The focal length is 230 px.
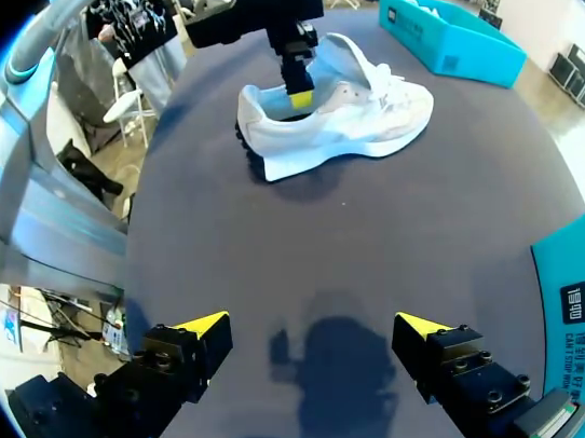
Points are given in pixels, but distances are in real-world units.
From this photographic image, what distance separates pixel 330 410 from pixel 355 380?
0.048 meters

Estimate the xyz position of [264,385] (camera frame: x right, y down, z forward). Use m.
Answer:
(-0.036, 0.188, 0.207)

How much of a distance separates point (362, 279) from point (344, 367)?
101 mm

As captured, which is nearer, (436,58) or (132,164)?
(436,58)

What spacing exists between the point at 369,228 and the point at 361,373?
6.67 inches

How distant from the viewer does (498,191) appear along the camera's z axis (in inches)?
9.43

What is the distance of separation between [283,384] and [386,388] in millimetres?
117

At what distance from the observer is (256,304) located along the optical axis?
0.246 m

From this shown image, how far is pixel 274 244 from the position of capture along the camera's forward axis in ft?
0.889

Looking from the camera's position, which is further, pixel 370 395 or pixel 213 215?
pixel 213 215

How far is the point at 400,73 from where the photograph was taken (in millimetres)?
370

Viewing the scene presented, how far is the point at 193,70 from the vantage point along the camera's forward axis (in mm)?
527

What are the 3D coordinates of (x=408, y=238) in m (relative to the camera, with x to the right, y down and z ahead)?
(0.137, 0.022, 0.243)

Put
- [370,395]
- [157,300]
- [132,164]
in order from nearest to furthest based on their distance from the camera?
[370,395], [157,300], [132,164]

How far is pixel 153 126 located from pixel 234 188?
199.9cm

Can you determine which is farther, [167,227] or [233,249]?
[167,227]

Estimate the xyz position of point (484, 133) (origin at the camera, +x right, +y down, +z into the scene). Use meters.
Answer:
(0.342, -0.167, 0.283)

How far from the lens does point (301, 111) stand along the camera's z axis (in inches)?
11.53

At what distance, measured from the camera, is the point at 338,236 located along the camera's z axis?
0.854ft

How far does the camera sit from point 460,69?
32.9 centimetres

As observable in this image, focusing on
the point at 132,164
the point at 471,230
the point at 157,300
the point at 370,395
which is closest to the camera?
the point at 370,395

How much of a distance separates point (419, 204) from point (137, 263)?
424mm

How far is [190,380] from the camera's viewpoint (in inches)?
2.44
